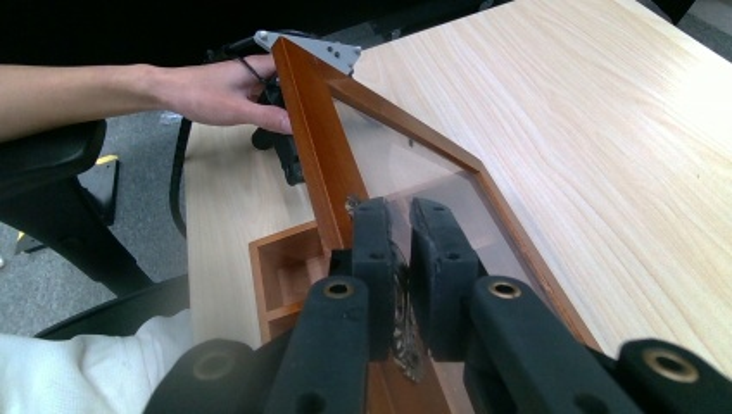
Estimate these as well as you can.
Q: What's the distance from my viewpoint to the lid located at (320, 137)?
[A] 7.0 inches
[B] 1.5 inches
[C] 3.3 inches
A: A
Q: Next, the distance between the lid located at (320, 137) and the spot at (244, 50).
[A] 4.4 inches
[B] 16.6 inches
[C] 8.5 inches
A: C
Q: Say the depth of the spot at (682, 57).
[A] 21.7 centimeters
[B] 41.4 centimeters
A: B
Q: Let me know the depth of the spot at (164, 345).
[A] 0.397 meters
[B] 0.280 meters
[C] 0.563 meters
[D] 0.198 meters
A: A
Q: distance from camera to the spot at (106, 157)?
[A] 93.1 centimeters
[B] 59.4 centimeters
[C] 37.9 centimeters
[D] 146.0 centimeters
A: D
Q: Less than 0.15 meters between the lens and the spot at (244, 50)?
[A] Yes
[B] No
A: B
